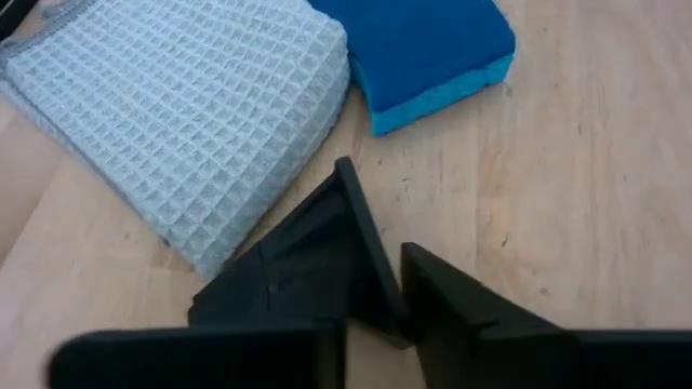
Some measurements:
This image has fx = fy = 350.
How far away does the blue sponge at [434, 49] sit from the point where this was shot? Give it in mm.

134 millimetres

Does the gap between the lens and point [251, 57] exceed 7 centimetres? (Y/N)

Y

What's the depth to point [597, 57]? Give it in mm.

141 millimetres

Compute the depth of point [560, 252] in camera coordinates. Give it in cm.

11.1 centimetres

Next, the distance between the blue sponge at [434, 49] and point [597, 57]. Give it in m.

0.069 metres

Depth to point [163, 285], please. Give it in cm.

12.6 centimetres

